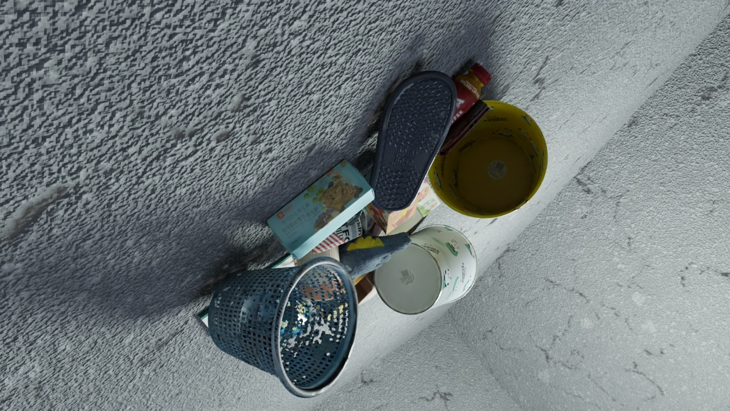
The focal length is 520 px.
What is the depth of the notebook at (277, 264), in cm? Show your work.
Opposite edges: (200, 322), (292, 256)
Actual span ≈ 23.1 cm
Span in pixels = √((292 - 200)² + (322 - 256)²) = 113 px
Depth = focal length · actual span / span in pixels = 520 · 23.1 / 113 = 106.3 cm
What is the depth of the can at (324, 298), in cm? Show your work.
Opposite edges: (297, 304), (350, 304)
Actual span ≈ 12.2 cm
Span in pixels = 350 - 297 = 53 px
Depth = focal length · actual span / span in pixels = 520 · 12.2 / 53 = 119.7 cm
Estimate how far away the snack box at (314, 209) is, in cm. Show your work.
Opposite edges: (280, 242), (362, 176)
Actual span ≈ 17.9 cm
Span in pixels = √((362 - 280)² + (242 - 176)²) = 105 px
Depth = focal length · actual span / span in pixels = 520 · 17.9 / 105 = 88.6 cm
